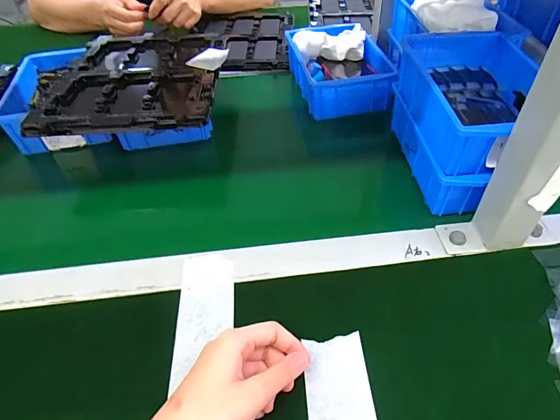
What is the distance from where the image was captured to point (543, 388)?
287 millimetres

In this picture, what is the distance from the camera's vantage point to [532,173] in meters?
0.304

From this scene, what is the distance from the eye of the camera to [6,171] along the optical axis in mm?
577

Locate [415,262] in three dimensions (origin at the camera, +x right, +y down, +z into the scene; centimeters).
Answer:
(13.9, 5.4, 38.0)

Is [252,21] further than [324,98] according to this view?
Yes

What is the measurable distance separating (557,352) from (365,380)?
0.539 ft

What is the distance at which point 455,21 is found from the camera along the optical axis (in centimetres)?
53.5

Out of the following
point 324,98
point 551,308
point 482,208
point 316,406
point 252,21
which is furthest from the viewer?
point 252,21

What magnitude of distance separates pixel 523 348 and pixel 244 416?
239 mm

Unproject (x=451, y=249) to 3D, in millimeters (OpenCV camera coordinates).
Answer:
(180, 41, 385)

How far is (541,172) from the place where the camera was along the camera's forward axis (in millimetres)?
304

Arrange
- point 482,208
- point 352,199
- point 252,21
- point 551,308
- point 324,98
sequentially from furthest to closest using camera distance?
point 252,21, point 352,199, point 324,98, point 482,208, point 551,308

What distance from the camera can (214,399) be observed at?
0.248m

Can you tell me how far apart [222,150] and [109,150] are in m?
0.166

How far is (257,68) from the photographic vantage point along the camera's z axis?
27.99 inches

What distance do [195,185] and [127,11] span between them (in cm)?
39.5

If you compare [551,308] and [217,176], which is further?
[217,176]

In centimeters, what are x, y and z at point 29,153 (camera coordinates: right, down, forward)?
(-35.6, -8.1, 56.5)

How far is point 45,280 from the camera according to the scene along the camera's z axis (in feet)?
1.329

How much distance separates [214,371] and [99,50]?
586mm

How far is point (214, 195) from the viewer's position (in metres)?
0.630

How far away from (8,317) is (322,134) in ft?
1.513
